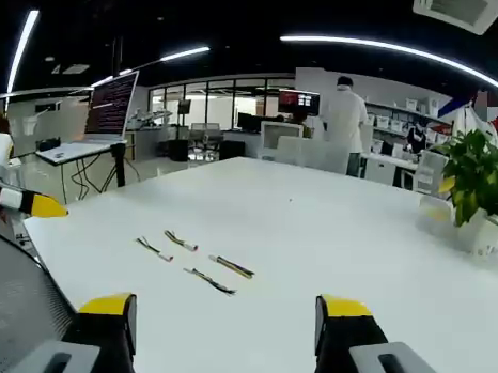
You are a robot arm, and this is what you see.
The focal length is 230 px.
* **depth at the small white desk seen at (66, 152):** 59.7 cm
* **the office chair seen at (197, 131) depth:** 567.6 cm
